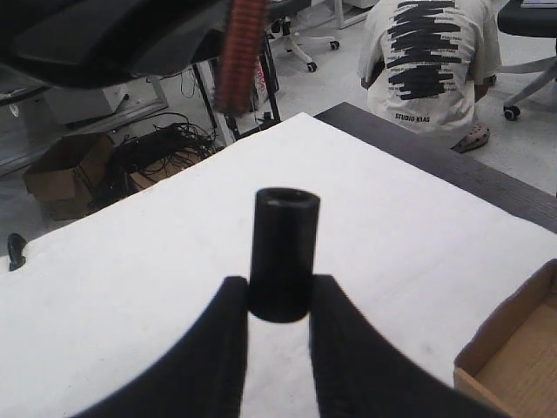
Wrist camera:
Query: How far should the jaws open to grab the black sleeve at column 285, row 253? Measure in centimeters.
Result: 1.7 cm
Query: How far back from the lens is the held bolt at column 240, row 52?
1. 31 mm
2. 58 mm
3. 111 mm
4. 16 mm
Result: 3. 111 mm
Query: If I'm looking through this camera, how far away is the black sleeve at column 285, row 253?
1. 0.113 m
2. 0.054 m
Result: 1. 0.113 m
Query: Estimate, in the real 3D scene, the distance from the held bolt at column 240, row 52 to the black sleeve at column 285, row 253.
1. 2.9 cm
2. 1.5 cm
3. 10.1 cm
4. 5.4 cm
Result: 4. 5.4 cm
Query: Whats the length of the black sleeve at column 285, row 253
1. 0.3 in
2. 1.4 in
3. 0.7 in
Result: 2. 1.4 in
